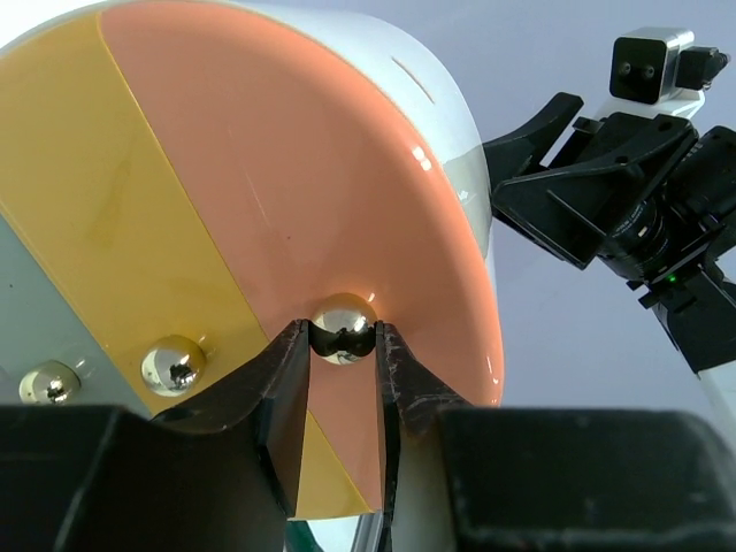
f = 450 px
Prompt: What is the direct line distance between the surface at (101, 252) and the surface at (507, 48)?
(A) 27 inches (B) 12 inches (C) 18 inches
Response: (C)

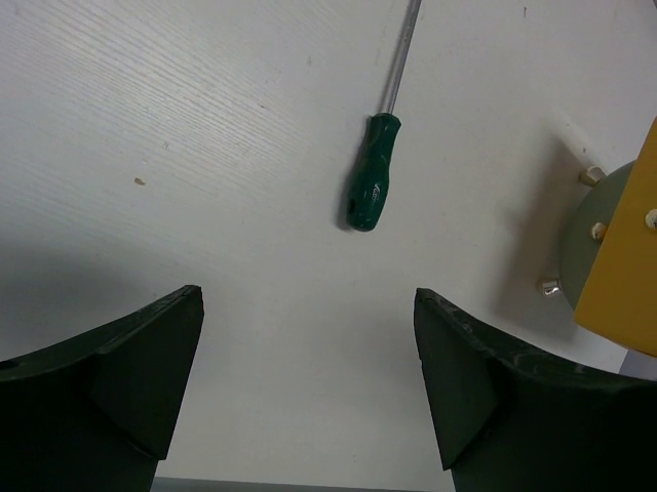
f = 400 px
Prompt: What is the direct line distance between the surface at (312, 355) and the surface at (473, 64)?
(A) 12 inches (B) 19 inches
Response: (A)

